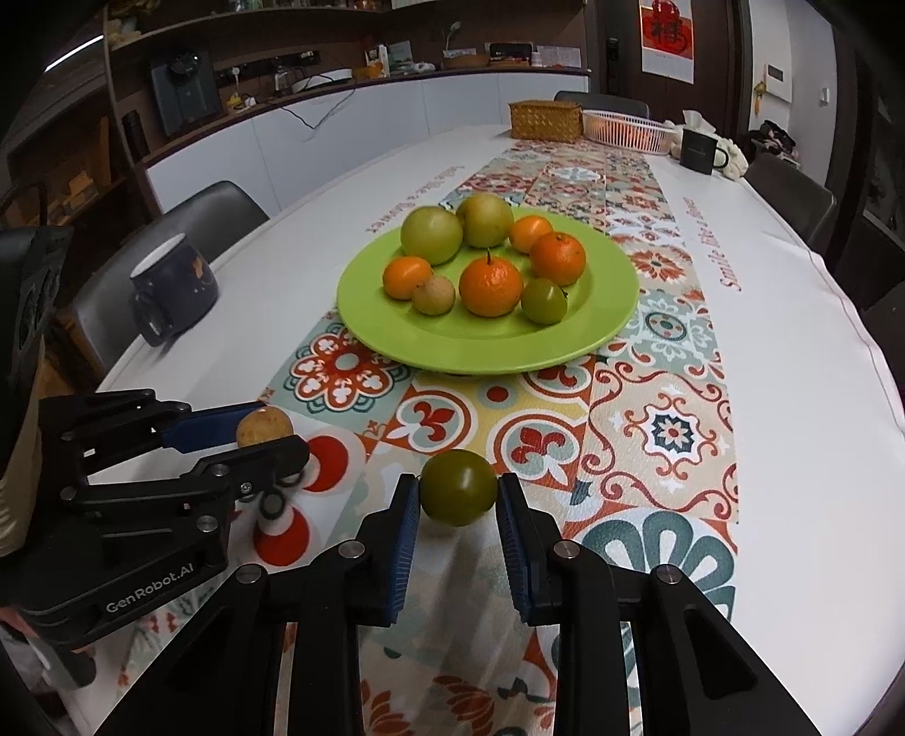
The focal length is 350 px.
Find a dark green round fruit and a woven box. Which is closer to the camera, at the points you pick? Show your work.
Dark green round fruit: at (457, 486), depth ≈ 11.2 cm
Woven box: at (535, 118), depth ≈ 60.9 cm
Compare the depths: 11.2 < 60.9
Closer to the camera: dark green round fruit
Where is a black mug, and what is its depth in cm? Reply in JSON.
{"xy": [174, 282], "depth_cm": 24.2}
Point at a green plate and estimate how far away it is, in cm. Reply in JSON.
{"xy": [466, 343], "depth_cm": 19.4}
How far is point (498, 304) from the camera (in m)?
0.20
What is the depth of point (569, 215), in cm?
33.3
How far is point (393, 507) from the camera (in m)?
0.10
